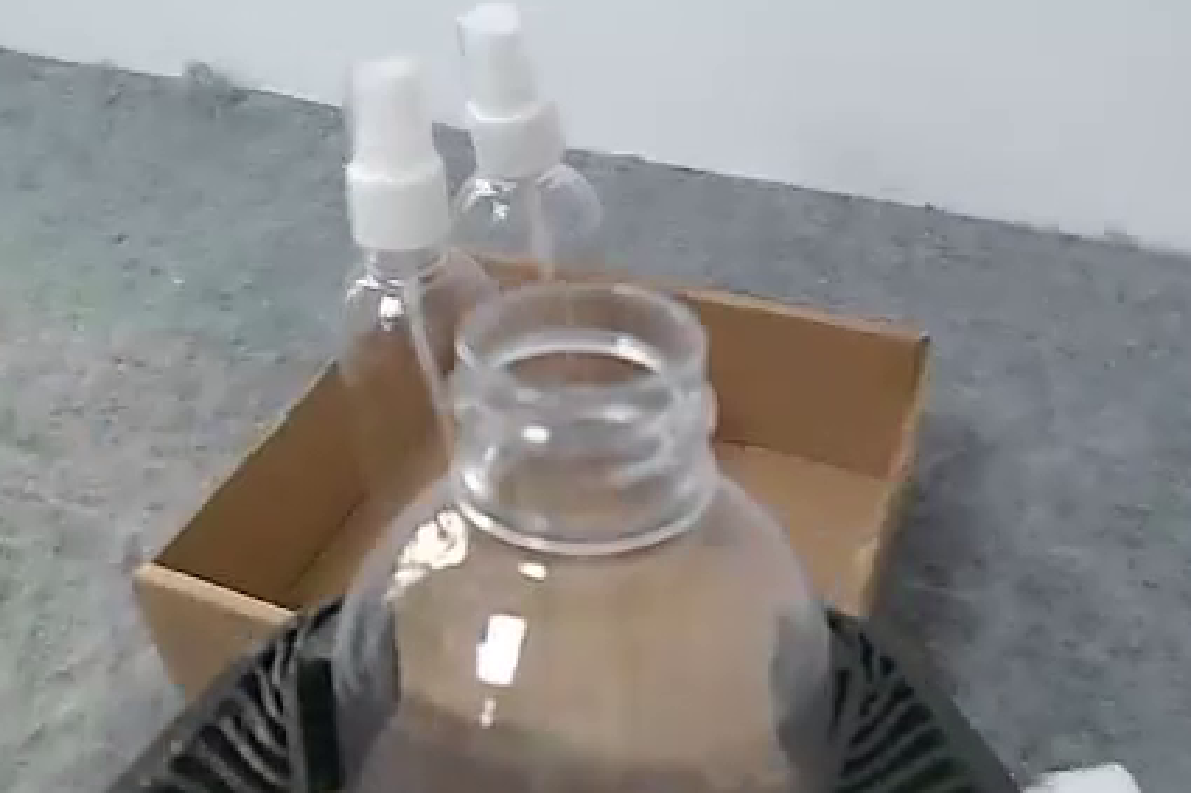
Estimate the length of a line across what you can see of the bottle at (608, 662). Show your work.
Actual size ≈ 4.3 cm
Edge pixels: (334, 662), (828, 662)
Apparent size = 828 − 334 = 494 px
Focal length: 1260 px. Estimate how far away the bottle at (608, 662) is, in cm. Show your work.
Depth = focal length × actual size / apparent size = 1260 × 4.3 / 494 = 11.0 cm
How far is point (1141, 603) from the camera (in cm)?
33.7
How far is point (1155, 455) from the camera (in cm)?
37.5
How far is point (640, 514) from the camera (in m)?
0.10
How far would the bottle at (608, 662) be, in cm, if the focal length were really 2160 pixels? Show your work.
Depth = focal length × actual size / apparent size = 2160 × 4.3 / 494 = 18.8 cm
